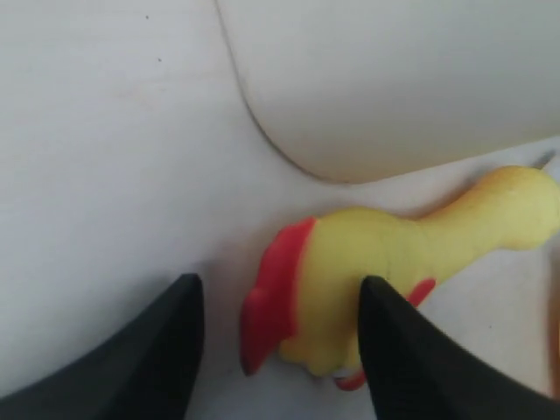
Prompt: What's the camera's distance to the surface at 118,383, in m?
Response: Looks like 0.067 meters.

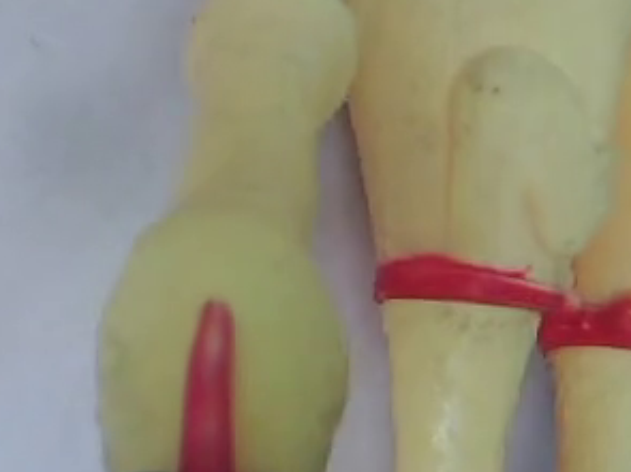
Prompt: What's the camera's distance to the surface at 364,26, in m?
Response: Looks like 0.285 meters.

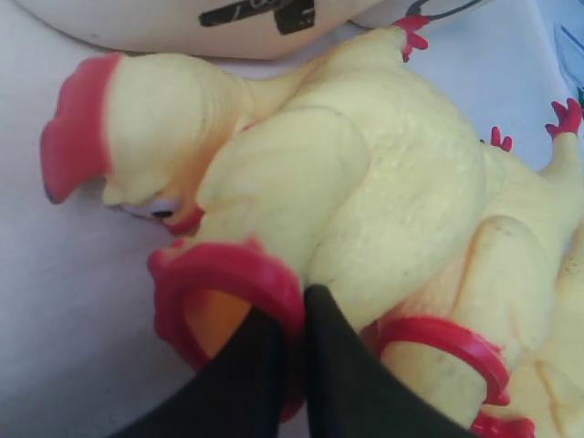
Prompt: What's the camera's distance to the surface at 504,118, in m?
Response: Looks like 0.494 meters.

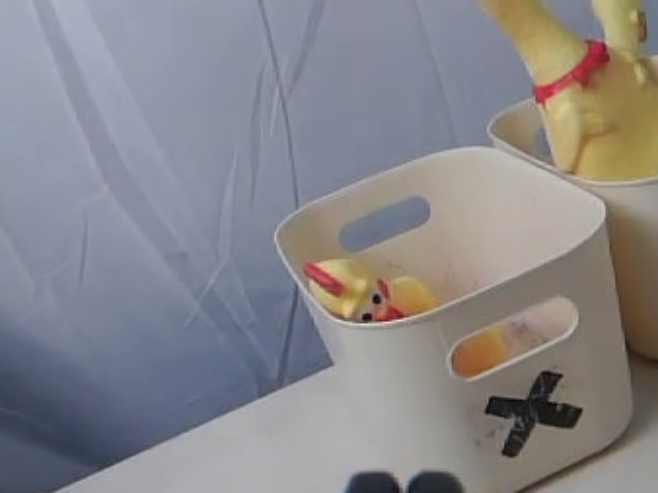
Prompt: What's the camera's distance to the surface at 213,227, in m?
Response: Looks like 0.894 meters.

